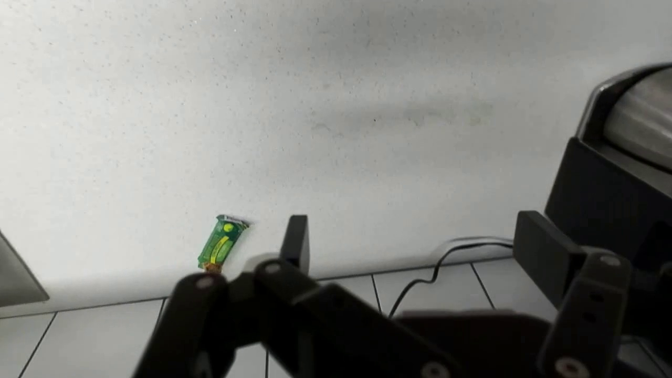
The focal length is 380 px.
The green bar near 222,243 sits 64.4 centimeters from the camera.
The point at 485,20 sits 49.9 centimeters from the camera.
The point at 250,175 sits 59.9 centimeters from the camera.
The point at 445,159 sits 62.3 centimeters from the camera.
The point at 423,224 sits 70.4 centimeters from the camera.
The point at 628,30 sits 52.8 centimeters from the camera.
